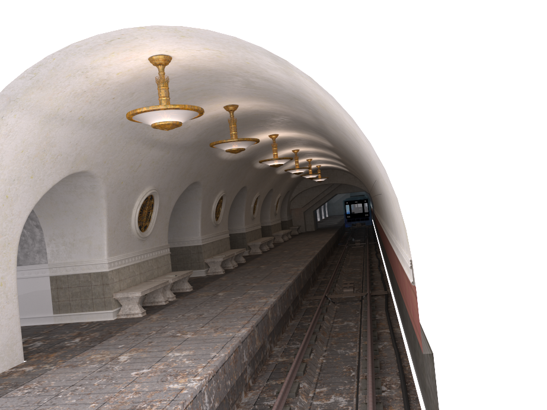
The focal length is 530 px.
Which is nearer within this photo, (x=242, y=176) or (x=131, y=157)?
(x=131, y=157)

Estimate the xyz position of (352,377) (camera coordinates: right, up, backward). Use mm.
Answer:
(1366, -2965, -9030)

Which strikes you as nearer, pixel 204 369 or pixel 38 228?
pixel 204 369

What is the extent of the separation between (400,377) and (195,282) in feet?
26.1

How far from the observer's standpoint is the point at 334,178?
34103 millimetres

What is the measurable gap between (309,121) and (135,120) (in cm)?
497

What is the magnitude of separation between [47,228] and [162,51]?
5.60 meters

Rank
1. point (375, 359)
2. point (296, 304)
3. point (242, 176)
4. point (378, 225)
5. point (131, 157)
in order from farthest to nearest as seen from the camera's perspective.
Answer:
point (378, 225)
point (242, 176)
point (296, 304)
point (131, 157)
point (375, 359)

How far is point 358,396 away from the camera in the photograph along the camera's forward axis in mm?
7873

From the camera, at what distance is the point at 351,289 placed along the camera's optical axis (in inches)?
655

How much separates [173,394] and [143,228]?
6.91 m

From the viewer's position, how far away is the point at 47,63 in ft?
19.8

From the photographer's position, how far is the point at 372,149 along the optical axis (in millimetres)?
5578

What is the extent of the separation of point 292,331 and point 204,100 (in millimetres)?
5789

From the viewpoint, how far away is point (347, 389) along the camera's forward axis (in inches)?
333

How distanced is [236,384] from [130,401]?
2.56 meters

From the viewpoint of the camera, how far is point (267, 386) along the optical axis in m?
8.64

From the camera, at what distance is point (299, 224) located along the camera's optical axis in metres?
36.2

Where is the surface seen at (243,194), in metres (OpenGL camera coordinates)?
(-1.23, 0.42, -21.77)

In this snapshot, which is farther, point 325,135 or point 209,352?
point 325,135

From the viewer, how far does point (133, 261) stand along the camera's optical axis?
11.6 m

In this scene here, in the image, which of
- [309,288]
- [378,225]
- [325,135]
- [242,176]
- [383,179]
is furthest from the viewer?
[378,225]

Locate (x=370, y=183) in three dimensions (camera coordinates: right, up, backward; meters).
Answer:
(2.82, 0.62, -15.21)
